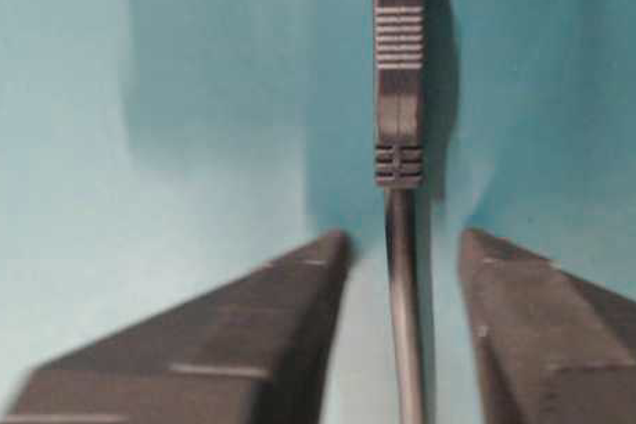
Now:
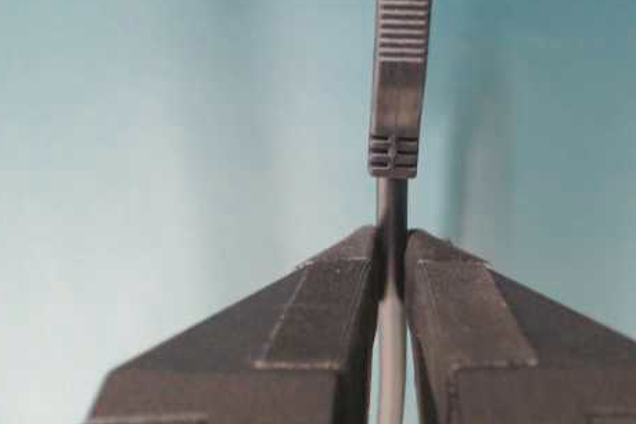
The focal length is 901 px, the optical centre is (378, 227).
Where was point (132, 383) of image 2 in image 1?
on the gripper
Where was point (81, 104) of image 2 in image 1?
[102, 284]
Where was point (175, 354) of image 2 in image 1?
on the gripper
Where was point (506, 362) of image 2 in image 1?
on the gripper
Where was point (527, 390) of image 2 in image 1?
on the gripper
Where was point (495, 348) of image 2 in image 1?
on the gripper
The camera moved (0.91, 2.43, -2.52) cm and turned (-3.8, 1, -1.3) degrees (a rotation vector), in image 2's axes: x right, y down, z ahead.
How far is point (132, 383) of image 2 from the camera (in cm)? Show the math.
Same point in image 1: it moves with the camera, so can't triangulate
Depth ~ 8.1 cm
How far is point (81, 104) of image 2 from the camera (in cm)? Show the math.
Same point in image 1: (102, 284)
Lens distortion: small
Corrected for the turn = (102, 284) rotated by (3.8, -1, 1.3) degrees = (85, 218)
Disparity in y = 218 - 104 = 114 px
Pixels from centre = 218 - 227 = -9 px
Depth = (focal length * move down - pixels from centre * move ahead) / disparity = (901 * 2.43 - (-9) * (-2.52)) / 114 = (2189.43 - 22.68) / 114 = 2166.75 / 114 = 19.0 cm
